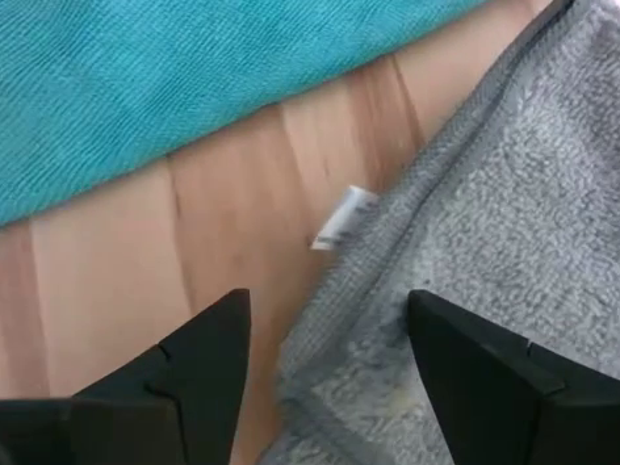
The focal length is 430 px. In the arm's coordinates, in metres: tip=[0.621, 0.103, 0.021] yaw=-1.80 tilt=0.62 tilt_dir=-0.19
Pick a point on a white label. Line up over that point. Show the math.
White label: pixel (359, 201)
Going straight down, the gripper lands at: (340, 307)
Gap right in the picture ≈ 0.007 m
Gap up in the picture ≈ 0.035 m
Picture right, in the arm's axes = (cos(yaw), sin(yaw)) = (cos(-1.80), sin(-1.80)) = (-0.227, -0.974)
Picture up, in the arm's axes = (-sin(yaw), cos(yaw)) = (0.974, -0.227)
Move = gap right × picture right + gap up × picture up = 0.007 × (-0.227, -0.974) + 0.035 × (0.974, -0.227) = (0.033, -0.015) m
Goal = tip + move = (0.621, 0.103) + (0.033, -0.015) = (0.654, 0.088) m
Length of the move = √(0.033² + (-0.015)²) = 0.036 m
Already lined up (within 0.02 m)? 0.036 ≥ 0.02, so no
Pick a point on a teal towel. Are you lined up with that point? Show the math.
Teal towel: pixel (46, 91)
Going straight down, the gripper lands at: (340, 307)
Gap right in the picture ≈ -0.091 m
Gap up in the picture ≈ 0.067 m
Picture right, in the arm's axes = (cos(yaw), sin(yaw)) = (cos(-1.80), sin(-1.80)) = (-0.227, -0.974)
Picture up, in the arm's axes = (-sin(yaw), cos(yaw)) = (0.974, -0.227)
Move = gap right × picture right + gap up × picture up = -0.091 × (-0.227, -0.974) + 0.067 × (0.974, -0.227) = (0.086, 0.073) m
Goal = tip + move = (0.621, 0.103) + (0.086, 0.073) = (0.707, 0.176) m
Length of the move = √(0.086² + 0.073²) = 0.113 m
Lined up (within 0.02 m)? 0.113 ≥ 0.02, so no
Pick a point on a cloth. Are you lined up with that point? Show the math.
Cloth: pixel (548, 217)
Going straight down, the gripper lands at: (340, 307)
Gap right in the picture ≈ 0.061 m
Gap up in the picture ≈ 0.026 m
Picture right, in the arm's axes = (cos(yaw), sin(yaw)) = (cos(-1.80), sin(-1.80)) = (-0.227, -0.974)
Picture up, in the arm's axes = (-sin(yaw), cos(yaw)) = (0.974, -0.227)
Move = gap right × picture right + gap up × picture up = 0.061 × (-0.227, -0.974) + 0.026 × (0.974, -0.227) = (0.011, -0.065) m
Goal = tip + move = (0.621, 0.103) + (0.011, -0.065) = (0.632, 0.038) m
Length of the move = √(0.011² + (-0.065)²) = 0.066 m
Lined up (within 0.02 m)? 0.066 ≥ 0.02, so no
